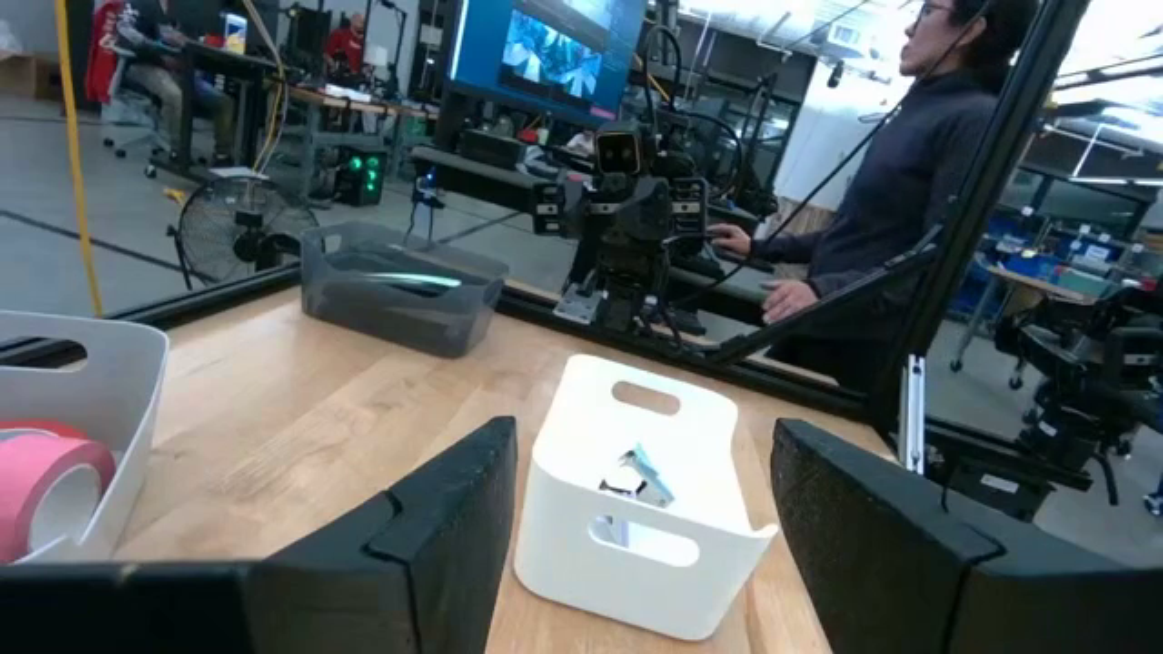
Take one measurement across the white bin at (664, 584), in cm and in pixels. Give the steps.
True span ≈ 12.9 cm
Edges: (531, 465), (771, 538)
Span in the image = √((771 − 531)² + (538 − 465)²) = 251 px
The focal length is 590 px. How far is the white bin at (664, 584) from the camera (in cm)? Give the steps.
Distance = focal length × true span ÷ span in the image = 590 × 12.9 ÷ 251 = 30.3 cm
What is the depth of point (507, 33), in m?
1.08
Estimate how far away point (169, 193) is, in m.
3.43
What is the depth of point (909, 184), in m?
0.88
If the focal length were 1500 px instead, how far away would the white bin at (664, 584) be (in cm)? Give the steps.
Distance = focal length × true span ÷ span in the image = 1500 × 12.9 ÷ 251 = 77.1 cm
